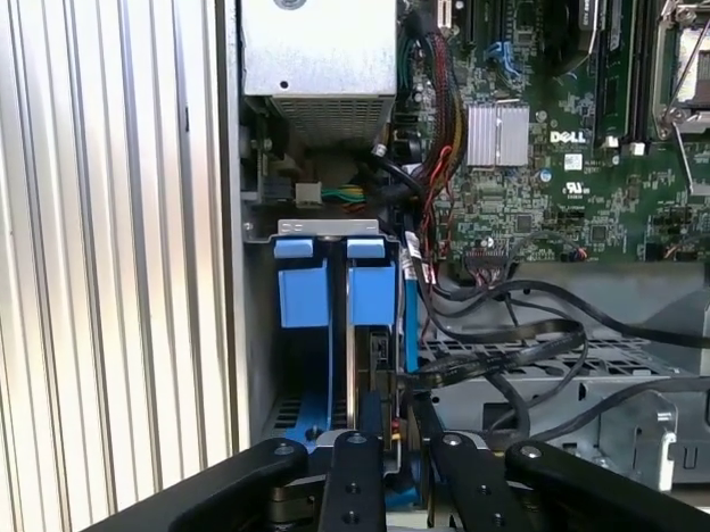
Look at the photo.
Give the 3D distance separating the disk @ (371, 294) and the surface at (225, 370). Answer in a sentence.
My estimate is 207 mm.
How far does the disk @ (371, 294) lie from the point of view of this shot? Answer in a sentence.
The camera is 202 mm from the disk @ (371, 294).
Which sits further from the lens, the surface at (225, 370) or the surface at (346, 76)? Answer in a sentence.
The surface at (225, 370) is the more distant one.
